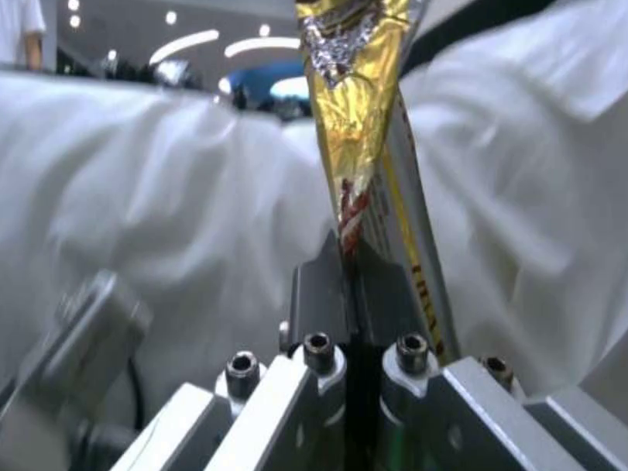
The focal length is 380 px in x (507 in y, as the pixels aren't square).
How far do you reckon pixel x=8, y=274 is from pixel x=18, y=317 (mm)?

21 mm

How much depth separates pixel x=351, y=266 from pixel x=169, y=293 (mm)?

113 mm

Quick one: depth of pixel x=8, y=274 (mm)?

221 mm

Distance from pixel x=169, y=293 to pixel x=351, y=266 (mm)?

155 mm

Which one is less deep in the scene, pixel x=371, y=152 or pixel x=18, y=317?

pixel x=371, y=152

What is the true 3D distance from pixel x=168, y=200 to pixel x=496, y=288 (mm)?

219 mm

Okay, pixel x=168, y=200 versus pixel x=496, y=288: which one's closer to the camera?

pixel x=496, y=288

